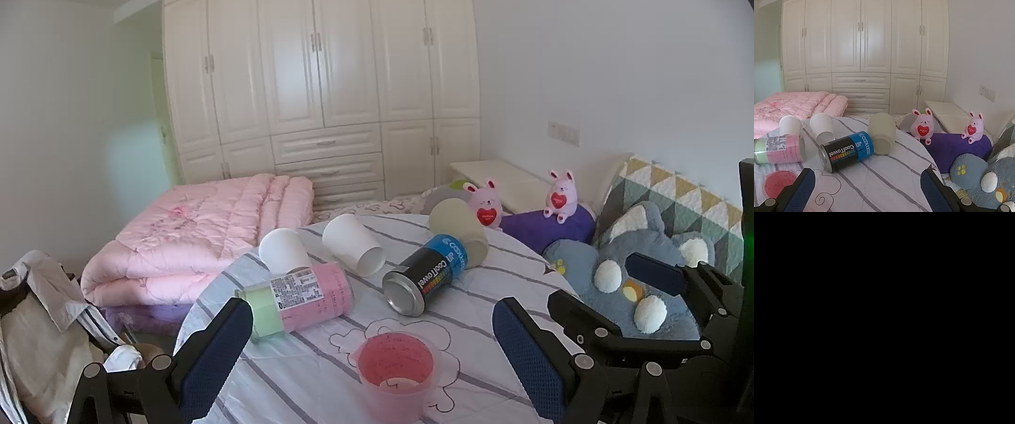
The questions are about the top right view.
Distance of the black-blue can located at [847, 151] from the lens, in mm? Roughly 297 millimeters from the viewpoint.
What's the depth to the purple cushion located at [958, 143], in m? It's roughly 0.719 meters from the lens.
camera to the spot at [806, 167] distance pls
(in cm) Estimated at 29.6 centimeters.
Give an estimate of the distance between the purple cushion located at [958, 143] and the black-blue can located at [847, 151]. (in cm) About 62.9 centimeters, straight-line.
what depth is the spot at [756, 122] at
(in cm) Somewhere near 79.6 centimeters.
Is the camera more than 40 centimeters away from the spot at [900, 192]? no
